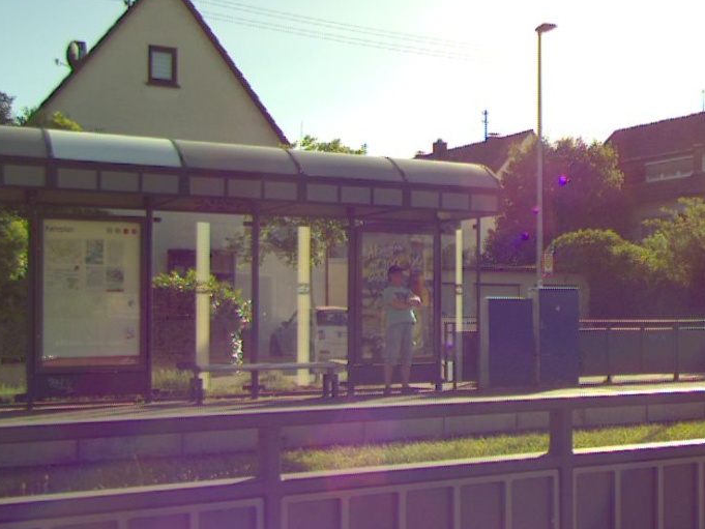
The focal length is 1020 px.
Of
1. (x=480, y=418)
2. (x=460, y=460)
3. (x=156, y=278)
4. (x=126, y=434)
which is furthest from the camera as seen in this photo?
(x=156, y=278)

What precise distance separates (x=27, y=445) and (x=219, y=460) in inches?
88.3

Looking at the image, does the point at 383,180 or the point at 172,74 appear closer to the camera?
the point at 383,180

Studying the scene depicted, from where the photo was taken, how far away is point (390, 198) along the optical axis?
42.4ft

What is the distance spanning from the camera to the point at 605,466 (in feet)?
26.9

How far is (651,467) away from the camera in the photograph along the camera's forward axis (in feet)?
27.9

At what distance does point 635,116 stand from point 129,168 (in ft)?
170

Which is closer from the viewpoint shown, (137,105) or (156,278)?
(156,278)

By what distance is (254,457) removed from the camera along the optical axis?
894 cm

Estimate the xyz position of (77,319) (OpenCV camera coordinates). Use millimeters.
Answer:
(-3299, 656, 12960)

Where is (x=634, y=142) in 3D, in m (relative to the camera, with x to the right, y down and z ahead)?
(15.92, -6.60, 56.09)

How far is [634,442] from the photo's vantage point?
9677 mm

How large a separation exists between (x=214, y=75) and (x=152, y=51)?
1.70m

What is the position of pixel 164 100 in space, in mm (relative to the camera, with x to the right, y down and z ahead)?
(-4906, -4187, 28145)

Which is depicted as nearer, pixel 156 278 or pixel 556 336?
pixel 556 336

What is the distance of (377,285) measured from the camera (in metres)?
13.8

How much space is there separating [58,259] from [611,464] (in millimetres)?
7389

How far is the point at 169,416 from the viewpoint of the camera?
34.7ft

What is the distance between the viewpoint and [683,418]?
11227 millimetres

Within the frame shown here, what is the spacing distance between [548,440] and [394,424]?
7.87ft

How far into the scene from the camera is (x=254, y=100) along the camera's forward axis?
2911 centimetres

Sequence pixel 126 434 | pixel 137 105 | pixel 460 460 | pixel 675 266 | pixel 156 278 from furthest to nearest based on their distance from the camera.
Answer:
pixel 675 266 > pixel 137 105 > pixel 156 278 > pixel 126 434 > pixel 460 460

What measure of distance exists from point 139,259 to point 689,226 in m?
22.6
